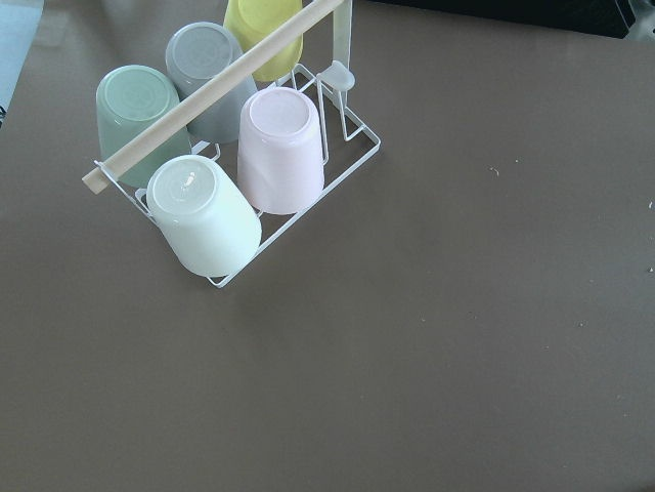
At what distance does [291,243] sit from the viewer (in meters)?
0.483

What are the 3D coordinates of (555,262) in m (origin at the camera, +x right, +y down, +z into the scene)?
(0.231, 0.014, 0.484)

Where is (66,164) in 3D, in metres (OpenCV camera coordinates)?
(-0.275, -0.088, 0.499)

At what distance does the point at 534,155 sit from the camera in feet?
1.683

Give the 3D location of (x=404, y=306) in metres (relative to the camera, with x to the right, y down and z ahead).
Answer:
(0.076, 0.057, 0.470)

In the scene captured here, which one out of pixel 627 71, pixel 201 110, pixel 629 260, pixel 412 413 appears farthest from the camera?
pixel 627 71

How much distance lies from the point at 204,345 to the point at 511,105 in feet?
1.361

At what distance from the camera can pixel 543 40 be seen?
1.800ft

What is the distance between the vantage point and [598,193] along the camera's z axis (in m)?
0.504

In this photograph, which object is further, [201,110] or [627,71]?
[627,71]

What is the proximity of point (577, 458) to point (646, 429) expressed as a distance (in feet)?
0.241

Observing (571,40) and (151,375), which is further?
(571,40)

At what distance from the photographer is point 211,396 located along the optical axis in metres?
0.445

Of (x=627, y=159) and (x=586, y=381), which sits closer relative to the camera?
(x=586, y=381)

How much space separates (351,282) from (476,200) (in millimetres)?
158

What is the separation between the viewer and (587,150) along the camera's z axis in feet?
1.693

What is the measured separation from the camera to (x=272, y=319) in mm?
464

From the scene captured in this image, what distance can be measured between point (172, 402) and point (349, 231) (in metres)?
0.236

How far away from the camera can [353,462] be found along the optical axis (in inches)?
17.06

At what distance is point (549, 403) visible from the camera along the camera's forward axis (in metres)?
0.450

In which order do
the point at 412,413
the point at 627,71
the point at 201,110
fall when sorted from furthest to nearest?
1. the point at 627,71
2. the point at 412,413
3. the point at 201,110

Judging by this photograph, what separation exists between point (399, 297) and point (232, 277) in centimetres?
16.7

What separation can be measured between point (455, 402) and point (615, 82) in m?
0.401
